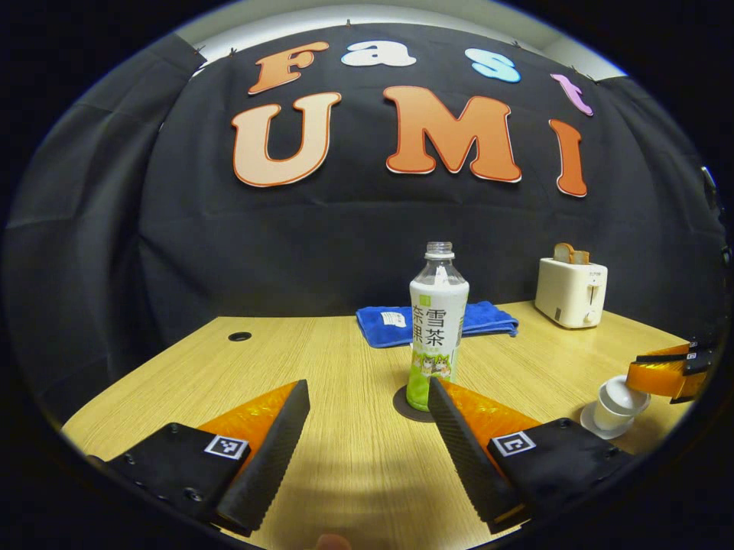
Is the point at (446, 455) less than 30 cm out from the lens?

Yes.

what depth is the point at (553, 384) at
(in cm)

Approx. 22.1 cm.

At what distance from the camera does the point at (498, 239) appear in cm?

Approx. 54.7 cm.

does the point at (410, 98) sit further than 110 cm away from the lens

No.

What's the distance to the point at (475, 135) from the camera position in cm?

Approx. 47.4 cm.

Distance of the point at (420, 105) relative to the point at (446, 455) in cm?

Approx. 73.0 cm.

How far back from the lens is the point at (420, 105) in cm?

Approx. 45.6 cm.

